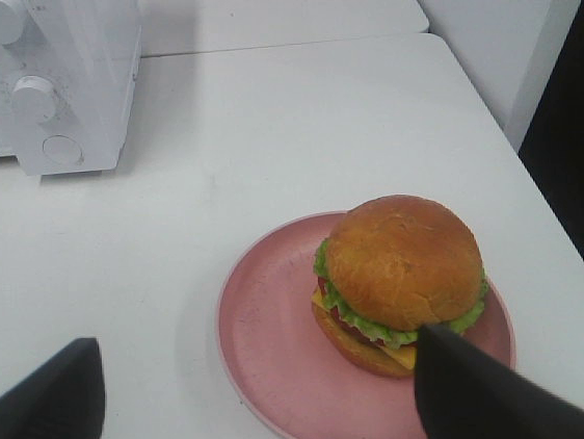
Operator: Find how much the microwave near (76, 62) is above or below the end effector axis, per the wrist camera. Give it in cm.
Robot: 5.2 up
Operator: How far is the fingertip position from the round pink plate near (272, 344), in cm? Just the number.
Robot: 28.0
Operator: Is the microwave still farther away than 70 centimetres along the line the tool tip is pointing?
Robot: No.
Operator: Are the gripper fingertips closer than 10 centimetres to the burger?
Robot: No.
